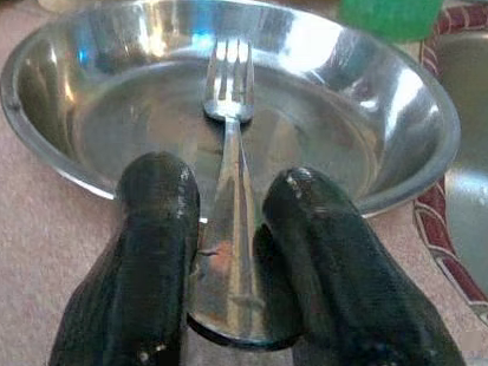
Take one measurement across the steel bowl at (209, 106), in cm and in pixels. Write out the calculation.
True size ≈ 15.5 cm
Edge pixels: (2, 106), (453, 106)
Size in pixels = 453 − 2 = 451 px
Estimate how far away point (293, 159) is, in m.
0.186
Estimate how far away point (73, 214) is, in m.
0.156
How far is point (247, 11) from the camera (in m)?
0.233
